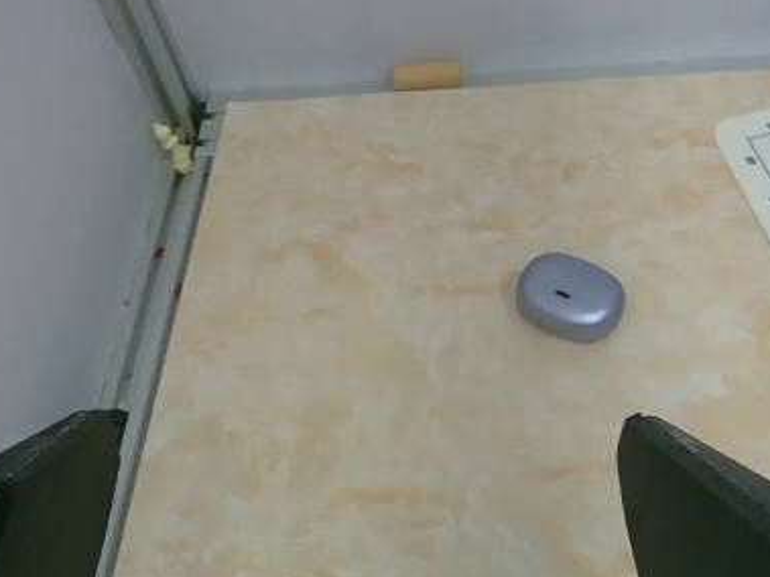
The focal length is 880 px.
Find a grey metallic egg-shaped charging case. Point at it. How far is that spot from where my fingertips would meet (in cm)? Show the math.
Where the fingertips would meet: at (359, 439), depth ≈ 14.9 cm
Grey metallic egg-shaped charging case: at (569, 293), depth ≈ 50.8 cm
Ahead = object depth − fingertip depth = 50.8 − 14.9 = 35.9 cm
Right of the fingertips ≈ 12.2 cm
Down from the fingertips ≈ -3.8 cm
Straight-line distance = √(ahead² + right² + down²) = √(35.9² + 12.2² + (-3.8)²) = 38.1 cm
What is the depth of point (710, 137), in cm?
58.9
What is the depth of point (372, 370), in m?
0.534
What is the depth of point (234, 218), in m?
0.624
